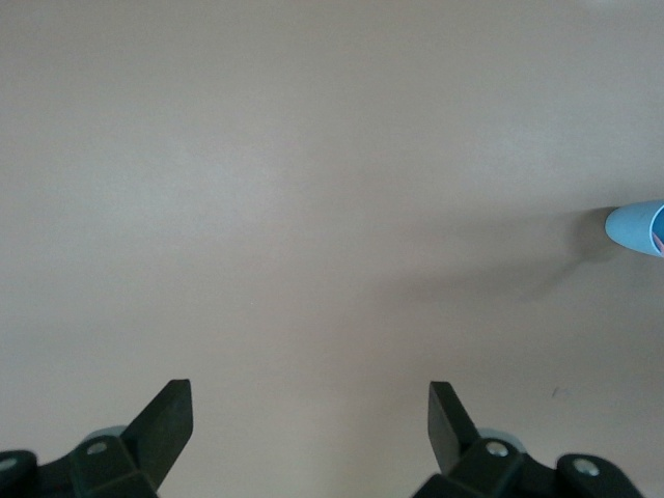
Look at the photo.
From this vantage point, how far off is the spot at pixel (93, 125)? 58.5 centimeters.
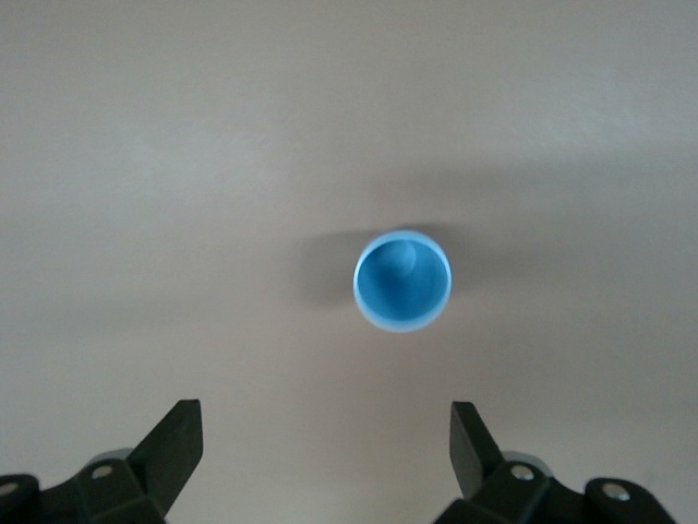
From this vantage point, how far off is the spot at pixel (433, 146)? 41.0 centimeters.
